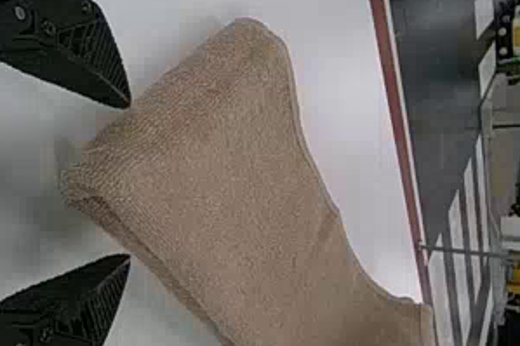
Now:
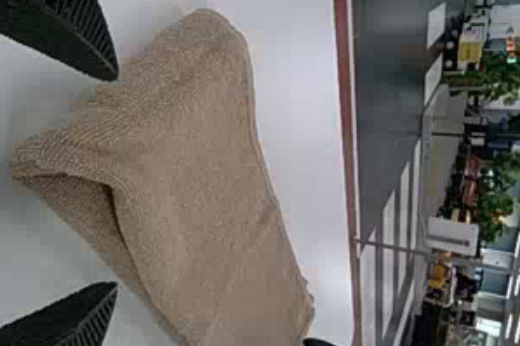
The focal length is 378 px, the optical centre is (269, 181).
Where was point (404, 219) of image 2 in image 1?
[472, 222]
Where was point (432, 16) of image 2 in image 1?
[478, 4]
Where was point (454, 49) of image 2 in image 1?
[508, 35]
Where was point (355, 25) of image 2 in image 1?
[396, 23]
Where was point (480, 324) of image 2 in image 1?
out of view
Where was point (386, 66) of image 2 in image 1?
[434, 62]
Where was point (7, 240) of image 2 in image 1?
[11, 247]
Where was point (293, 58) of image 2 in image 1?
[326, 40]
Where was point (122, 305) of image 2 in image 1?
[154, 319]
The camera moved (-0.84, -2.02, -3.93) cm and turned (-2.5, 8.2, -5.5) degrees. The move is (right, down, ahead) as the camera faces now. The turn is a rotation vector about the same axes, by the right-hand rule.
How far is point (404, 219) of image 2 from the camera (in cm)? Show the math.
In image 1: (472, 222)
Lens distortion: small
With the camera's turn undone = (472, 222) rotated by (2.5, -8.2, 5.5) degrees = (403, 219)
Disparity in x = 403 - 404 = -1 px, too small to triangulate
Estimated depth ≈ 574.6 cm
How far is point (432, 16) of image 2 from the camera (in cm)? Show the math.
In image 1: (478, 4)
Lens distortion: small
With the camera's turn undone = (478, 4) rotated by (2.5, -8.2, 5.5) degrees = (431, 14)
Disparity in y = 14 - 16 = -2 px, too small to triangulate
Estimated depth ≈ 609.9 cm
